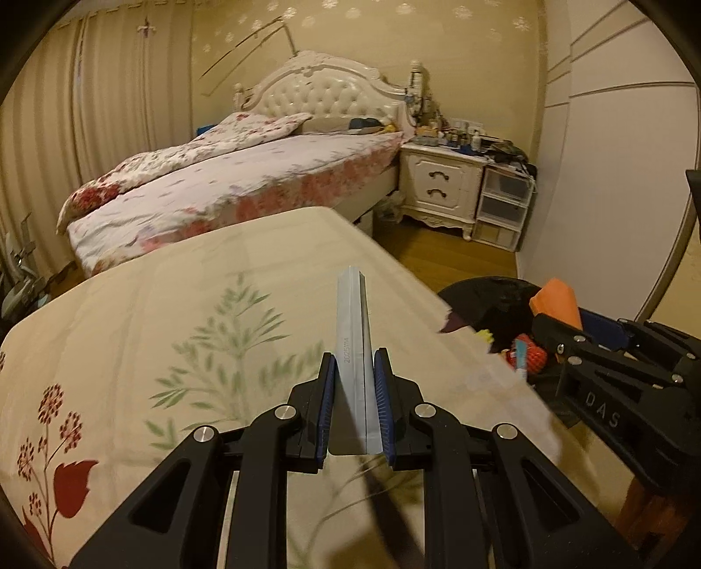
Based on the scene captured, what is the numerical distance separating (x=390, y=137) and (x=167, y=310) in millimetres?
1591

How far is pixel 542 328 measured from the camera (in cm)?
13.4

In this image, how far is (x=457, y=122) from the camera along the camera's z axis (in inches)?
60.15

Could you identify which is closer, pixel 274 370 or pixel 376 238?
pixel 274 370

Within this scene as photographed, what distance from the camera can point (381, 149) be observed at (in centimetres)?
125.4

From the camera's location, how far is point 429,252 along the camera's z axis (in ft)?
4.901

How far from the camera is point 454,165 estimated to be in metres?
1.377

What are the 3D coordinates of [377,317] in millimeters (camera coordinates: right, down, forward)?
(19, 19, 229)

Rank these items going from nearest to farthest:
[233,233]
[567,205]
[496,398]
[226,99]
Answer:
[496,398] → [233,233] → [567,205] → [226,99]

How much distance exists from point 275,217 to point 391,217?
1.217m

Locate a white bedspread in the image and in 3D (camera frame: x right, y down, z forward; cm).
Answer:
(246, 184), at (-29.2, -29.6, 63.9)

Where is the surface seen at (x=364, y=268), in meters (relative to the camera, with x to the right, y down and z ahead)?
(0.010, -0.027, 0.283)

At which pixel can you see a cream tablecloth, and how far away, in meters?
(175, 328), 0.214 meters

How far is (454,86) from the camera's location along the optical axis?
1.374m

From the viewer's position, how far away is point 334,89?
1654mm

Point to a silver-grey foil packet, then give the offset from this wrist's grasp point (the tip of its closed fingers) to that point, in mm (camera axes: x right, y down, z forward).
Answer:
[352, 350], offset (-1, -9, -11)

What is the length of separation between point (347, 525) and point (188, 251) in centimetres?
36.9

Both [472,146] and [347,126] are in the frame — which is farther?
[347,126]

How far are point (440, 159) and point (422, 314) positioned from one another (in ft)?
4.879

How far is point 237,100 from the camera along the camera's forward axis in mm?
2006
